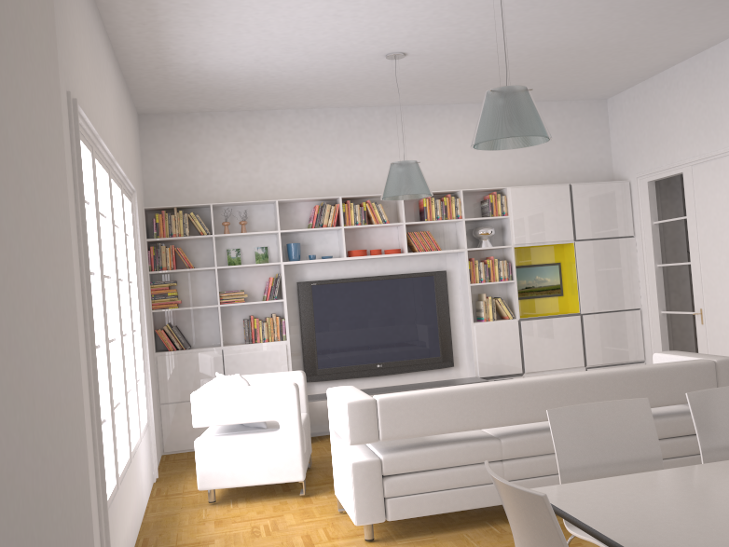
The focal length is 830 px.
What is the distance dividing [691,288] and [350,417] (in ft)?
20.7

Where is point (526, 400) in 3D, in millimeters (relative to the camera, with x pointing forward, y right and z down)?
(5021, 989, 775)

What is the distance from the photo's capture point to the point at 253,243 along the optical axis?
884cm

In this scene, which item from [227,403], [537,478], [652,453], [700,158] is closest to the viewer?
[652,453]

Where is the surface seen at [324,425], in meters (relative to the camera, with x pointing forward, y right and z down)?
(8.92, -0.42, 1.63)

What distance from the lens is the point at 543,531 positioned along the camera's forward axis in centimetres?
223

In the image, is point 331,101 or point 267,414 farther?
point 331,101

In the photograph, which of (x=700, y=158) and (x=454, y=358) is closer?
(x=700, y=158)

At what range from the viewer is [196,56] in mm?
6819

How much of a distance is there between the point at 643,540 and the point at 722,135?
623 cm

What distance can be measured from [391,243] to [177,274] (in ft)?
7.55

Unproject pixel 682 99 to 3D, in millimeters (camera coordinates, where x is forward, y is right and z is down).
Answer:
(8205, 3209, -1757)

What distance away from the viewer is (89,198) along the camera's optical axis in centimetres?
466

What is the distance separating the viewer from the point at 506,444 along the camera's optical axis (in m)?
5.00

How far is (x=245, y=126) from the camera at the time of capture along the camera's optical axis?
29.3 feet

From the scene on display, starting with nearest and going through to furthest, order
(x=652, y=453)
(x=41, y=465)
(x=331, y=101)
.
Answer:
(x=41, y=465) → (x=652, y=453) → (x=331, y=101)

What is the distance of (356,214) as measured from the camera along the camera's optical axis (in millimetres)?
8821

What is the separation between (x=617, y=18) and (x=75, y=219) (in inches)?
185

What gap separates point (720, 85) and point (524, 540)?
644cm

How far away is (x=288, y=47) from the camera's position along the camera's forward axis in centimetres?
674

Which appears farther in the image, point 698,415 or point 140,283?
point 140,283

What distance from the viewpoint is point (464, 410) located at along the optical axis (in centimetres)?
495

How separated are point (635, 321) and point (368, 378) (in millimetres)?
3108
